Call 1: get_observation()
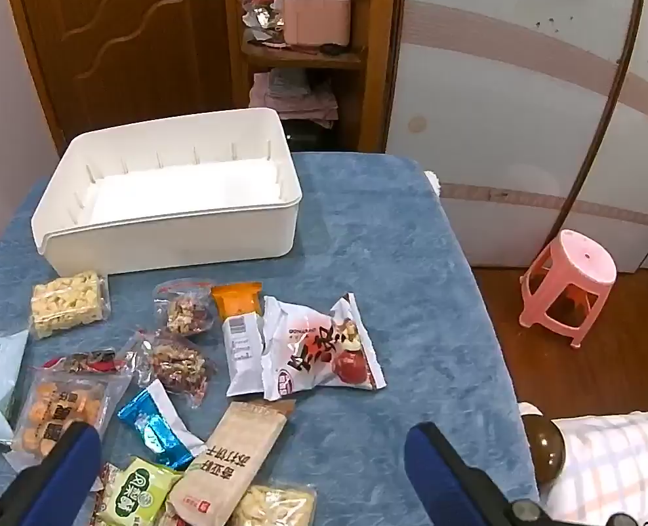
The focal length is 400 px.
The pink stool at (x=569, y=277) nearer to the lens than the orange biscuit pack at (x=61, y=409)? No
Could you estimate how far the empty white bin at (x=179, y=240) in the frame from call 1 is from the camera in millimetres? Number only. 415
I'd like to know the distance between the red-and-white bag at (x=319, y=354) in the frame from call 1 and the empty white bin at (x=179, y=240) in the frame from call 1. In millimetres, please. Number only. 200
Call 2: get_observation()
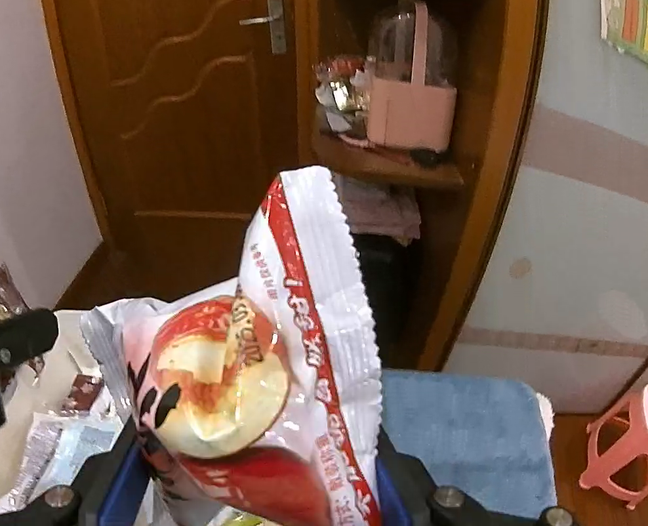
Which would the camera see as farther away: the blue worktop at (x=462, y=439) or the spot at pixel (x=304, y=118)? spot at pixel (x=304, y=118)
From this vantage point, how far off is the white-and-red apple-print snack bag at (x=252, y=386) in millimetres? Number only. 84
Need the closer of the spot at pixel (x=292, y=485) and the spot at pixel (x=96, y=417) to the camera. spot at pixel (x=292, y=485)
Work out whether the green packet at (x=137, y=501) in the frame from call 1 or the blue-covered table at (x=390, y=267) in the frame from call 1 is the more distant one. blue-covered table
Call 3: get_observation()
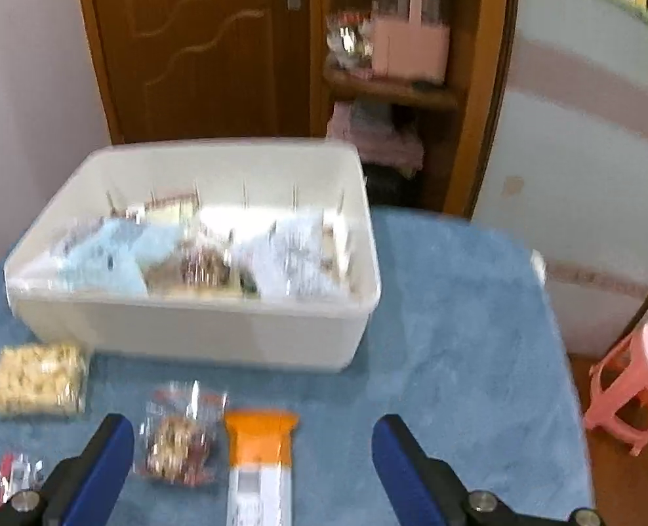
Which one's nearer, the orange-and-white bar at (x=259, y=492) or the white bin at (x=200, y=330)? orange-and-white bar
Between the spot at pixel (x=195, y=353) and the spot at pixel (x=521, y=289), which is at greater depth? spot at pixel (x=521, y=289)
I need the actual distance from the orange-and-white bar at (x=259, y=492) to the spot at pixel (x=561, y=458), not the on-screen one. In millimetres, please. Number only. 250
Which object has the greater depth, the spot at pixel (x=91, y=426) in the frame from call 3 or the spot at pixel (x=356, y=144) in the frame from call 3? spot at pixel (x=356, y=144) in the frame from call 3
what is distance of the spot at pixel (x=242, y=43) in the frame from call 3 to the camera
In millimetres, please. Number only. 1258
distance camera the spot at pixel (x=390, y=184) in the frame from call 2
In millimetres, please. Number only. 1136
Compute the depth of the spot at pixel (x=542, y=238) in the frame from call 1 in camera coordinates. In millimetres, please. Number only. 1384
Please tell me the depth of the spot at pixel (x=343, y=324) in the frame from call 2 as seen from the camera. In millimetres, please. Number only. 91
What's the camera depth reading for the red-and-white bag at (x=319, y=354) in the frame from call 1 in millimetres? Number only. 337
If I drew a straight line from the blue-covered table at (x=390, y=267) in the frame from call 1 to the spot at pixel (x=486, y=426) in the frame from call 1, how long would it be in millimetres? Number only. 215
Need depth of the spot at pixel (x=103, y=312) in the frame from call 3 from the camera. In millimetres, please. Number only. 264
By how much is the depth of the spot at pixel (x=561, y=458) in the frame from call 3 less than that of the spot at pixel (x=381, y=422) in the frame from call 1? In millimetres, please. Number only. 77
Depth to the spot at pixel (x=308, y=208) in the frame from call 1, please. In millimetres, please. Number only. 544
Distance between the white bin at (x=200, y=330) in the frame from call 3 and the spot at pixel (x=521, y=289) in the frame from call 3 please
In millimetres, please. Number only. 343
